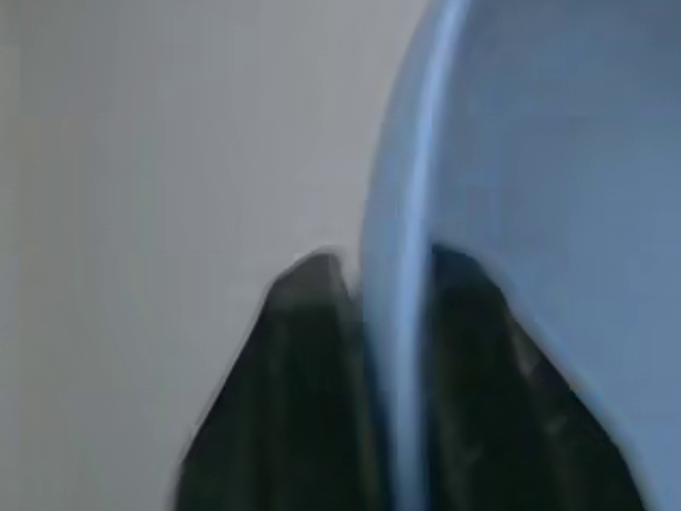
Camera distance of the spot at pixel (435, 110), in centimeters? 8.2
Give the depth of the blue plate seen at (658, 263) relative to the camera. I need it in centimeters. 15.0
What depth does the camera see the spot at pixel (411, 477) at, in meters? 0.069
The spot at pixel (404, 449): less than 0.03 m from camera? No
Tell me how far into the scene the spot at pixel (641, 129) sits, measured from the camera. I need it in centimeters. 15.1
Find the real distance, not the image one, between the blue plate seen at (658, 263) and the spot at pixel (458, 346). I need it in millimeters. 93
